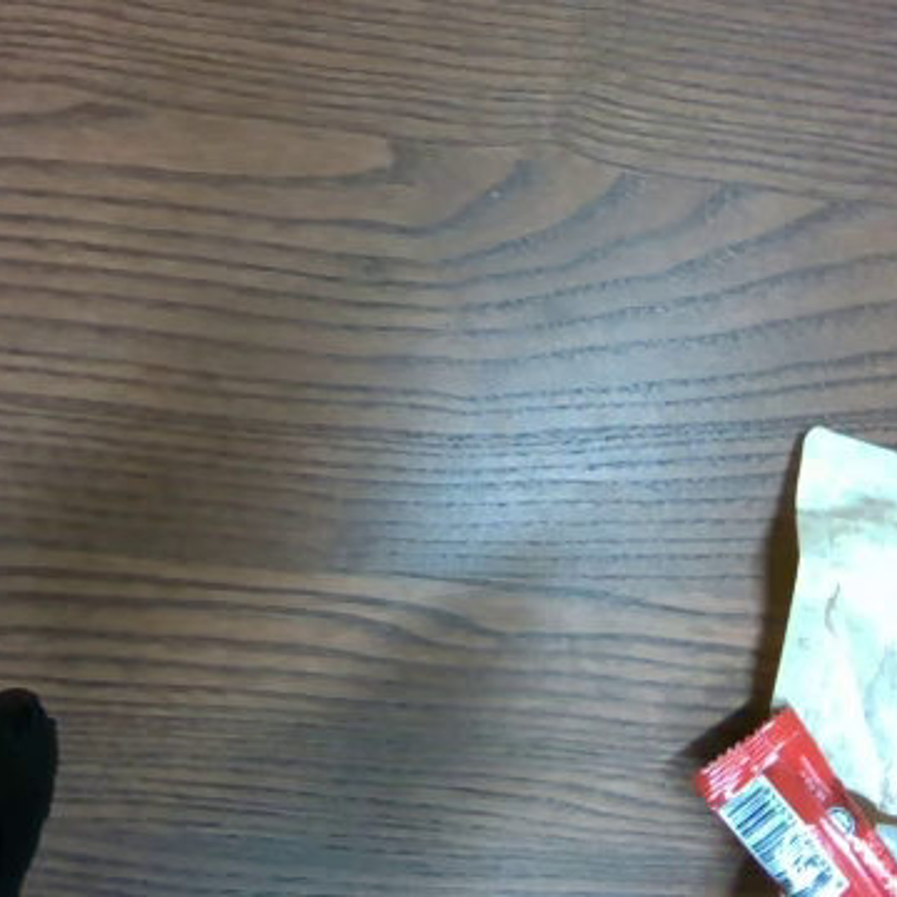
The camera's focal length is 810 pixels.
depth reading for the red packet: 21 cm
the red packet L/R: Right
